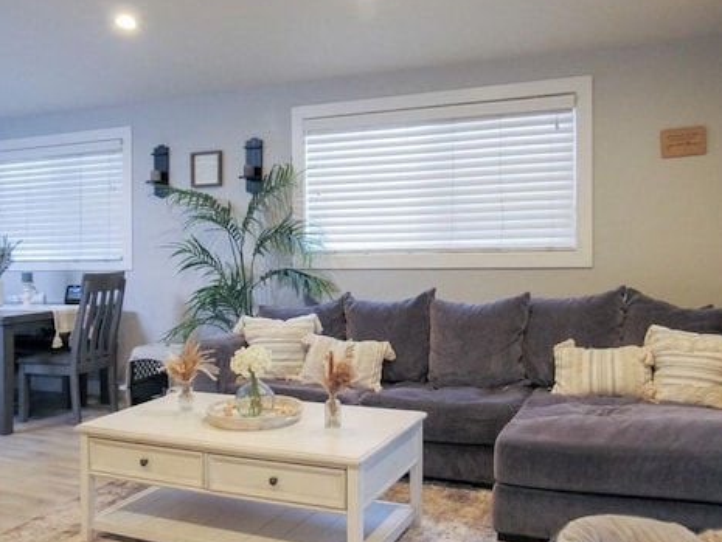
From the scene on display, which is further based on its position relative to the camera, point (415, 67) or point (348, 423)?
point (415, 67)

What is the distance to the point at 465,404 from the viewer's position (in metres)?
3.23

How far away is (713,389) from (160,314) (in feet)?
12.4

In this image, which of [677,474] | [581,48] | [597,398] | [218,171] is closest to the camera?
[677,474]

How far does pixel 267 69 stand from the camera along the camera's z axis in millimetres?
4505

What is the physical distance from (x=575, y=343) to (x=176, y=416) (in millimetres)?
2063

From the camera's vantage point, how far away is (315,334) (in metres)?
4.02

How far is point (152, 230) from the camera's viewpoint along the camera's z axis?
5.21 metres

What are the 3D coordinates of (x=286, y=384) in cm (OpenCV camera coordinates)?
(-41, 63, 373)

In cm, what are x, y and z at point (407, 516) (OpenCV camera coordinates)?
(19, 98, 270)

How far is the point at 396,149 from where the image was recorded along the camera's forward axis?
4.47 metres

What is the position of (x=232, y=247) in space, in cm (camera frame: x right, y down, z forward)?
(-94, -17, 492)

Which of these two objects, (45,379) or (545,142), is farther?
(45,379)

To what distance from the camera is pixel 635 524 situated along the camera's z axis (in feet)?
7.45

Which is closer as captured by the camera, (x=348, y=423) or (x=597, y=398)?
(x=348, y=423)

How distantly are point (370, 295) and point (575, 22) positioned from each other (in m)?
2.05

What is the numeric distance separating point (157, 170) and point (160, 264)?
0.72m

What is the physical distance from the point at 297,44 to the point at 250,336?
70.6 inches

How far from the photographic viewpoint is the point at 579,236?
13.1 ft

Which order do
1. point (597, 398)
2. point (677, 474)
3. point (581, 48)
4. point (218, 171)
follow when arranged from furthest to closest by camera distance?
point (218, 171), point (581, 48), point (597, 398), point (677, 474)

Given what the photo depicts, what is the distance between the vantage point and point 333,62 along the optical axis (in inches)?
171

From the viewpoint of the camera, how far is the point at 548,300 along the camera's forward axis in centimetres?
376

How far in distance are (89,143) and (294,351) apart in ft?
9.20
